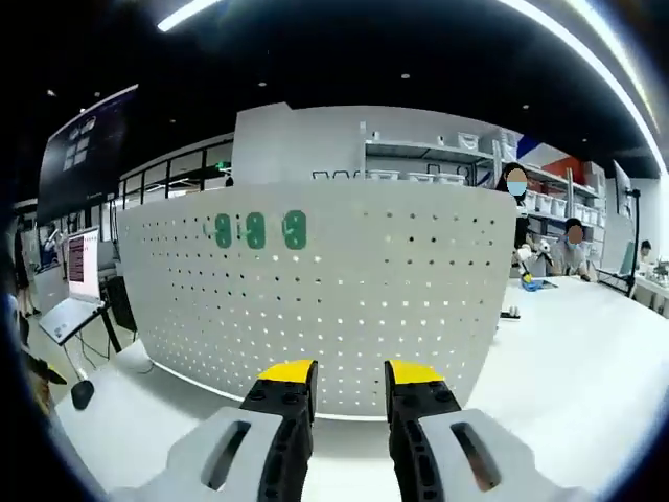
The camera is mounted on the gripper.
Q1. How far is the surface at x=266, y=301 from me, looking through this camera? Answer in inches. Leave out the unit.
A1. 10.5

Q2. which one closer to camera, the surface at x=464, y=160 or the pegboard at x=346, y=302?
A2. pegboard at x=346, y=302

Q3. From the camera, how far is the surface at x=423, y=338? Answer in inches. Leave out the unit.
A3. 10.3

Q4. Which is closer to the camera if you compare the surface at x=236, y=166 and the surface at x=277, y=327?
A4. surface at x=277, y=327

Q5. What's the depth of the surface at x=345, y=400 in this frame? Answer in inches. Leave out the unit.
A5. 11.6

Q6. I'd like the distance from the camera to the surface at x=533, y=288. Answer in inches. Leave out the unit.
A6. 32.3

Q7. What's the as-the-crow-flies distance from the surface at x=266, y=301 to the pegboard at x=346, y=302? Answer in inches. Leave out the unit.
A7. 4.1

